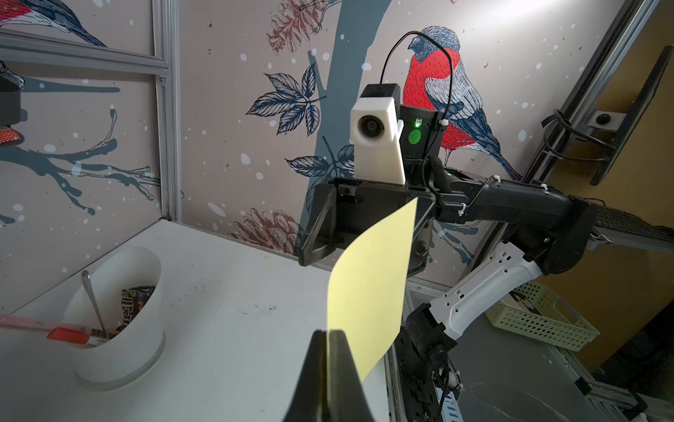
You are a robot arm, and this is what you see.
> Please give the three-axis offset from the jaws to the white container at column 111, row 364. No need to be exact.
left 318 millimeters, then down 254 millimeters, then forward 144 millimeters
